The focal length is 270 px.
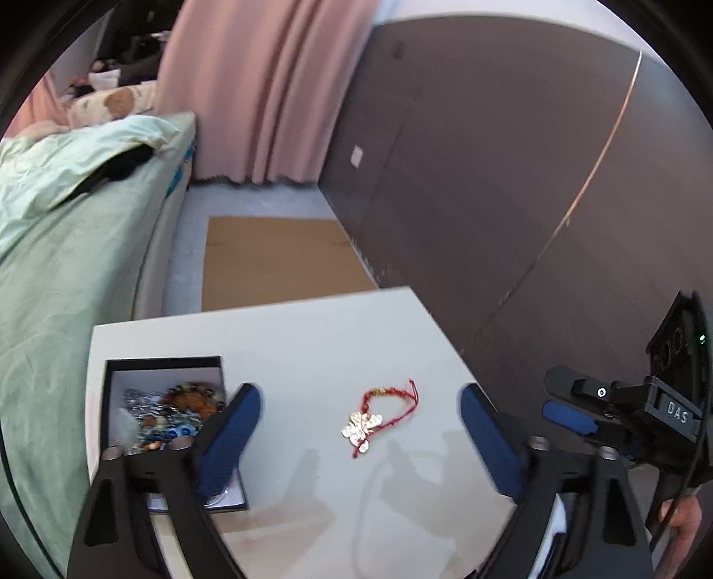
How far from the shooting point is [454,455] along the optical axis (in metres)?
0.25

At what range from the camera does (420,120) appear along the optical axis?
797mm

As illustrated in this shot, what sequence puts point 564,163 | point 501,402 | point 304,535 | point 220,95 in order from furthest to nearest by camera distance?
point 220,95 → point 501,402 → point 564,163 → point 304,535

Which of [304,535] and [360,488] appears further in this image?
[360,488]

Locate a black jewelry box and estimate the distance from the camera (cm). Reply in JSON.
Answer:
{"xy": [163, 401], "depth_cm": 17.4}

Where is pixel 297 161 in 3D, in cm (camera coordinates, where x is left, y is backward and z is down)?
(36.0, -140.4, -86.7)

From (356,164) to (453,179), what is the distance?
0.66 meters

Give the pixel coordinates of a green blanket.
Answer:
(54, 267)

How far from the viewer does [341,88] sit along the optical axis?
1154mm

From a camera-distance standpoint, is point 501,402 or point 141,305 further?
point 501,402

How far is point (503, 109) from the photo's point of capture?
1.689ft

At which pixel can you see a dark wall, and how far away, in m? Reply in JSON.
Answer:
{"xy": [490, 178], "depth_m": 0.609}

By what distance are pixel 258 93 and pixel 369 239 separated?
0.97 m

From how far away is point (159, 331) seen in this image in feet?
0.77

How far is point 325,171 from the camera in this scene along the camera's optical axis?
153.5cm

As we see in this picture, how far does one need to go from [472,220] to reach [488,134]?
0.864ft

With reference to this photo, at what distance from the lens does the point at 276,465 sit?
19.6cm

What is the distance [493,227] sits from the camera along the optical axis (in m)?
0.63

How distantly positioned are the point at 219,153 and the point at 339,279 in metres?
1.00

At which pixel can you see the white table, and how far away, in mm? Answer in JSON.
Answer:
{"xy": [312, 348], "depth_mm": 292}

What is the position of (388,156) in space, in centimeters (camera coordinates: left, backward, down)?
(-12.2, -98.8, -62.5)

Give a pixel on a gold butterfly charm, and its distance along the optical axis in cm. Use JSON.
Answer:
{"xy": [359, 427], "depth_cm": 24.6}
